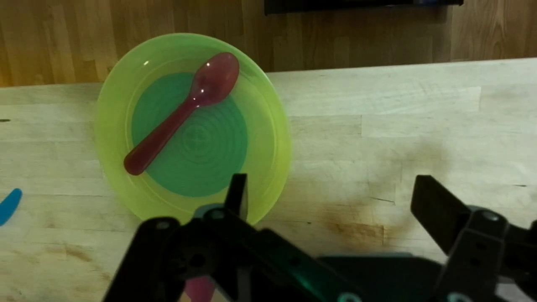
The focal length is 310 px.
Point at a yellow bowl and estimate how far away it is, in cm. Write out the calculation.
Position in the image: (232, 139)
Edges: (95, 128), (288, 128)
Apparent size = 288 - 95 = 193 px
True size ~ 18.3 cm
Distance from the camera = focal length * true size / apparent size = 310 * 18.3 / 193 = 29.4 cm
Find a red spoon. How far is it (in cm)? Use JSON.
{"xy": [217, 74], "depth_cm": 26.3}
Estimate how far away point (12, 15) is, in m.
1.384
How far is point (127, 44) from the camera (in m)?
1.294
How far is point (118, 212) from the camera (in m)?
0.387
